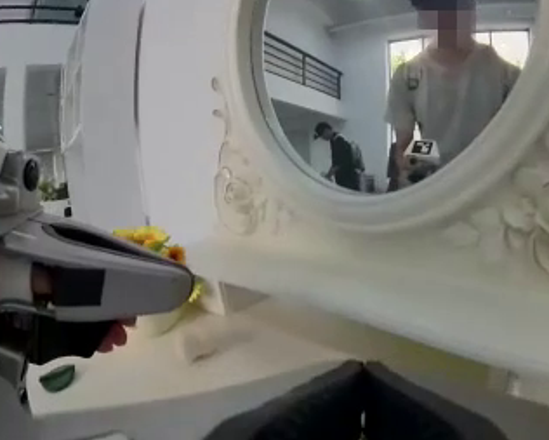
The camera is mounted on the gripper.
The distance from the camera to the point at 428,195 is 24.9 cm.
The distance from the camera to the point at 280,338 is 35.3 cm.
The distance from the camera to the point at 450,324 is 17.6 cm.
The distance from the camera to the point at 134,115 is 120.7 cm.
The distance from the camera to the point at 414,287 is 25.5 cm.
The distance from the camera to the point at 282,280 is 32.8 cm.
